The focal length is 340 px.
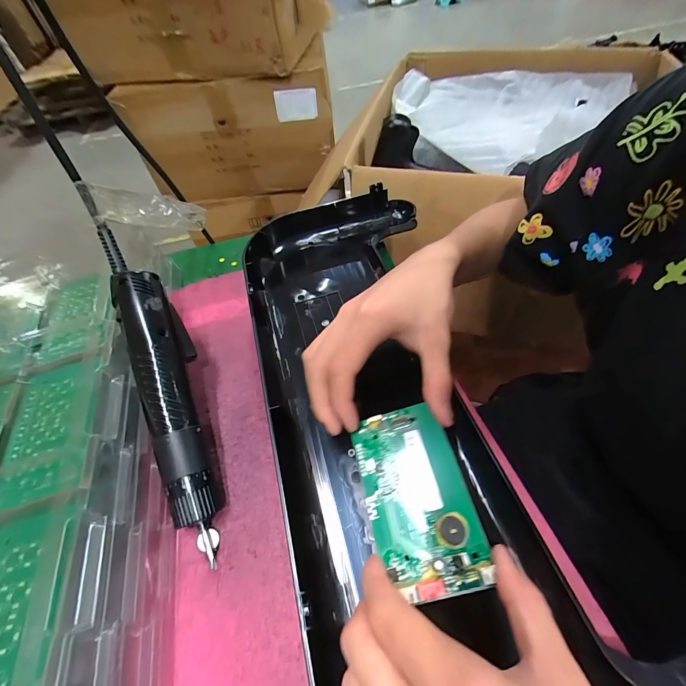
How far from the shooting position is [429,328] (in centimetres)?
23.8

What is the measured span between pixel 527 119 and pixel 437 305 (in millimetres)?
543

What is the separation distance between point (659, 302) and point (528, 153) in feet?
1.327

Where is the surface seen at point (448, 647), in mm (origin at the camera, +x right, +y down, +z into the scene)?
(40, 117, 131)

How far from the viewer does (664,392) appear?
0.264m

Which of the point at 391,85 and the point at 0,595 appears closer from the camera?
the point at 0,595

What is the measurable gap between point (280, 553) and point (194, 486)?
73 mm

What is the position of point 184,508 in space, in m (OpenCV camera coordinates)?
(-0.106, 0.111, 0.227)

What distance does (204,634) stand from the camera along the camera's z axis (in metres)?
0.208

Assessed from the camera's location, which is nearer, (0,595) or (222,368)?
(0,595)

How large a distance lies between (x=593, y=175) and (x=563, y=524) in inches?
12.54

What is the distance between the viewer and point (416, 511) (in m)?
0.203

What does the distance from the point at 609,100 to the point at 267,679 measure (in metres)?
1.001

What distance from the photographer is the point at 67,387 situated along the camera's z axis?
0.262 m

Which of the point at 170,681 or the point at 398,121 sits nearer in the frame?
the point at 170,681

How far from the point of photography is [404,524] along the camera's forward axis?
0.660ft

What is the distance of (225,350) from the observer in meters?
0.339

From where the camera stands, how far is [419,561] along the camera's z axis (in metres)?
0.189

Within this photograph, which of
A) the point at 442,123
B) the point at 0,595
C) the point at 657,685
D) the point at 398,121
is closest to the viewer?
the point at 657,685

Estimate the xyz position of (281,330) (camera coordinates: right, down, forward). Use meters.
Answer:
(-0.063, -0.013, 0.345)

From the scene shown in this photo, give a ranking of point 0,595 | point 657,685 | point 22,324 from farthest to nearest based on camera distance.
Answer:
point 22,324 > point 0,595 > point 657,685

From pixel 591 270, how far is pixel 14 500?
0.446 m

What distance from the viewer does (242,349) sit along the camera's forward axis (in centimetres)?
33.4
